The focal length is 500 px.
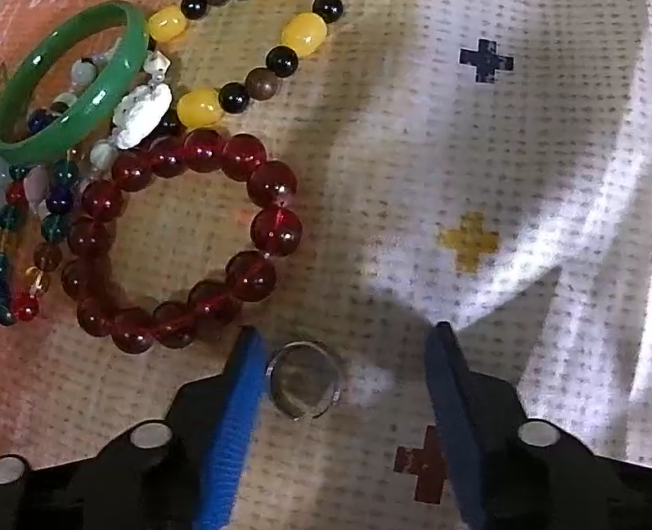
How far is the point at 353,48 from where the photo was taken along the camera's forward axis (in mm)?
143

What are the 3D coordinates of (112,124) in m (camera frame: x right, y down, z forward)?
(-0.070, -0.044, 0.149)

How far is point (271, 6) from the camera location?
15.3cm

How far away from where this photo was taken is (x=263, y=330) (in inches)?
5.09

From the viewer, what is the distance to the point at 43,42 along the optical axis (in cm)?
16.8

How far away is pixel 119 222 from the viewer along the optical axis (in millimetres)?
146

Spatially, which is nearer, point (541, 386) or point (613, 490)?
point (613, 490)

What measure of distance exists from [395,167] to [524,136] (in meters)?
0.037

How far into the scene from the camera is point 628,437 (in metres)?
0.105

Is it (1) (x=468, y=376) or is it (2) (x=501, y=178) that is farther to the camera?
(2) (x=501, y=178)

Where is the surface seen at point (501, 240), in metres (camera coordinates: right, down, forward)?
(0.044, -0.006, 0.121)

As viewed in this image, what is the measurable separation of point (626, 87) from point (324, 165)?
9.3 centimetres

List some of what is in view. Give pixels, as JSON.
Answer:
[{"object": "dark red bead bracelet", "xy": [192, 243]}, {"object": "yellow-and-black bead bracelet", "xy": [258, 38]}, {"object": "clear ring", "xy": [304, 379]}, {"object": "green bangle", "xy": [78, 83]}]

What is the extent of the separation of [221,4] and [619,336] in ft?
0.537

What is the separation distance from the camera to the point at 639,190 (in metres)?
0.116

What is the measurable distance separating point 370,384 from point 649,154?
0.323 ft

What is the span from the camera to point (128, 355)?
13.4 centimetres
